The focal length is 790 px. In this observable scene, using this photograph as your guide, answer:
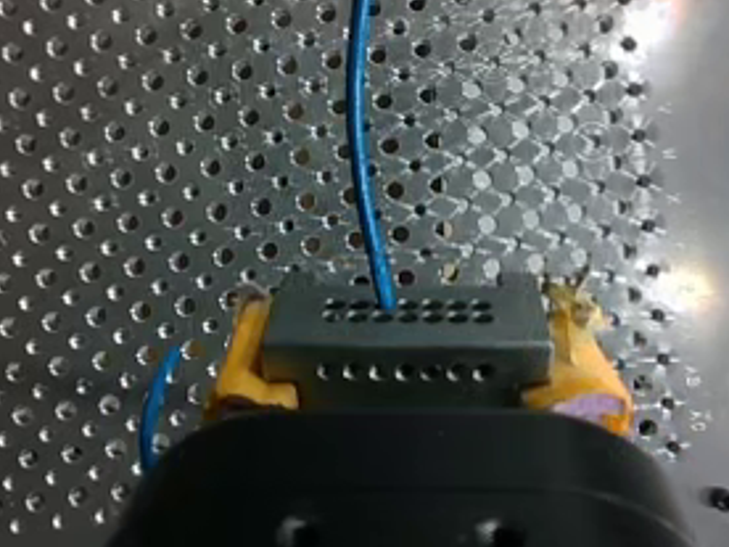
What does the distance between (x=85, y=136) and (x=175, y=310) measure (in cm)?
8.7

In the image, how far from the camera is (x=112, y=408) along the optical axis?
36.7 centimetres

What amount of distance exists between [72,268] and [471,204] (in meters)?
0.18

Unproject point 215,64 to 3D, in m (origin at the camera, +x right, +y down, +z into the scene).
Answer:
(-0.066, -0.092, 0.356)

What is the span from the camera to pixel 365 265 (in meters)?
0.35

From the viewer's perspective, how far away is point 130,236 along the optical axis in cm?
36.1

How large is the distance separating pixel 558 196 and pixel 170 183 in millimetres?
174

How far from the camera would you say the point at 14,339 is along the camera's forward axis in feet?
1.20

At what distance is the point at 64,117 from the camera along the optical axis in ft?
1.18

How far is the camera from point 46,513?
36.9 centimetres

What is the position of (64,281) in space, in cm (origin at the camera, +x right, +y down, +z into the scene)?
(-13.4, 0.4, 36.4)

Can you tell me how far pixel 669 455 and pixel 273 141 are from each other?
228 millimetres

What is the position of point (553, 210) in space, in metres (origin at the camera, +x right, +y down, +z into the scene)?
(0.084, -0.028, 0.350)

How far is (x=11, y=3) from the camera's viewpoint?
361 millimetres

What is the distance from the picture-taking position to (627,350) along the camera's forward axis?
350mm

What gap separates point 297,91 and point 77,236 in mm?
118

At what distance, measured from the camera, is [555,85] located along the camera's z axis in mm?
348
